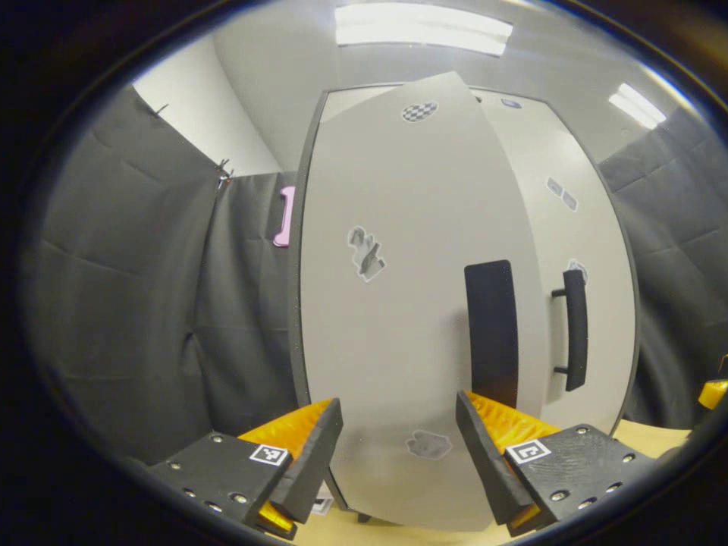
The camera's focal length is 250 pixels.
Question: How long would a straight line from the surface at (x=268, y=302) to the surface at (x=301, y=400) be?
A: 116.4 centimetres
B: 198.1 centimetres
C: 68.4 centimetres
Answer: C: 68.4 centimetres

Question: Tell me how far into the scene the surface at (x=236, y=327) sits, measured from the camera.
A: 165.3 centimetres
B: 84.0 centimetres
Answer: B: 84.0 centimetres

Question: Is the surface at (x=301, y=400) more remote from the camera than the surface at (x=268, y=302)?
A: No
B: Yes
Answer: A: No

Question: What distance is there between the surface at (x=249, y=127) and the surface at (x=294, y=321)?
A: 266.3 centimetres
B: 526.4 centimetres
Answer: A: 266.3 centimetres

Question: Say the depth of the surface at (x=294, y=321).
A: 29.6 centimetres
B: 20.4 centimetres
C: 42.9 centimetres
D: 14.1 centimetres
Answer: A: 29.6 centimetres

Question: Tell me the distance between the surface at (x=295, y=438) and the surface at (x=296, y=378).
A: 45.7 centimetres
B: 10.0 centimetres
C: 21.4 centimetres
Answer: C: 21.4 centimetres

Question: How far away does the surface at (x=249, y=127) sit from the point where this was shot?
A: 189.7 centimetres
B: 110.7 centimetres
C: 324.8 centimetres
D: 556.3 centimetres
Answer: A: 189.7 centimetres

